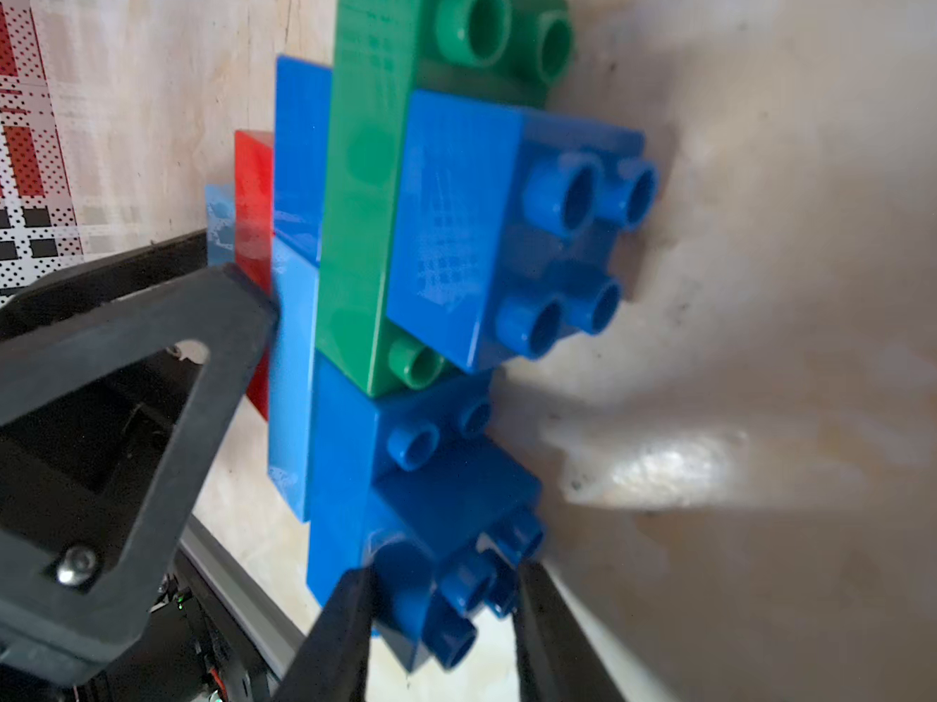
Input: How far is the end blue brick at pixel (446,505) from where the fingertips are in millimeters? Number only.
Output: 22
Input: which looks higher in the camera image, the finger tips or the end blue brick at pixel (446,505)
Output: the end blue brick at pixel (446,505)
